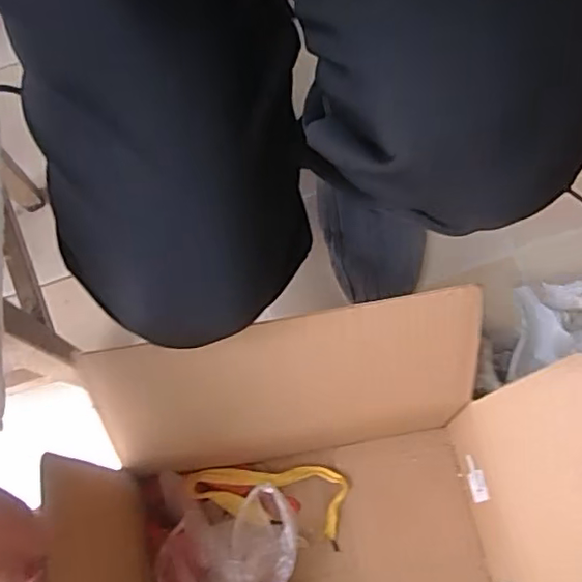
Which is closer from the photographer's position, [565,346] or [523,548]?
[523,548]

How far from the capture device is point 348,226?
26.94 inches

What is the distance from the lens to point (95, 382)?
0.485 metres

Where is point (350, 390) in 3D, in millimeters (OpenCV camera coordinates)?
(56, 96, 564)

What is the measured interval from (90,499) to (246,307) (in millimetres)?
208

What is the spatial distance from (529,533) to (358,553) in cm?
18.2

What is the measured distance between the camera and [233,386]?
532mm

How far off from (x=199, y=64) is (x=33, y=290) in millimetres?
295

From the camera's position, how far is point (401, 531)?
2.003 ft

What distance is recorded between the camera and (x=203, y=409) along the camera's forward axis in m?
0.541

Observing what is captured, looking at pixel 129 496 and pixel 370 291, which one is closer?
pixel 129 496

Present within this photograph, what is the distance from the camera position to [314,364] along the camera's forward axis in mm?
530

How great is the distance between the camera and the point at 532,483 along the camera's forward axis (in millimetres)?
495

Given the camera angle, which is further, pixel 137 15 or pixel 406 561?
pixel 406 561

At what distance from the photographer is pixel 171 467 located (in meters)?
0.580

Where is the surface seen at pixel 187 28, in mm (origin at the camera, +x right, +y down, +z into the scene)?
(-61, -153, 385)

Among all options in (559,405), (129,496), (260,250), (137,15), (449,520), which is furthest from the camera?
(449,520)

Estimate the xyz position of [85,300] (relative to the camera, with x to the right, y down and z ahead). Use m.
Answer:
(-0.242, 0.015, 0.721)

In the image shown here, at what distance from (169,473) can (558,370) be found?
0.370m

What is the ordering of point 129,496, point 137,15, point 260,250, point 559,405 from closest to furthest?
point 137,15 < point 260,250 < point 559,405 < point 129,496

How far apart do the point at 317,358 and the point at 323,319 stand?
51 mm

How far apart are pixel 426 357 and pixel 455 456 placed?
0.559 feet

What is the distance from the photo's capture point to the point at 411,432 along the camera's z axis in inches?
24.80
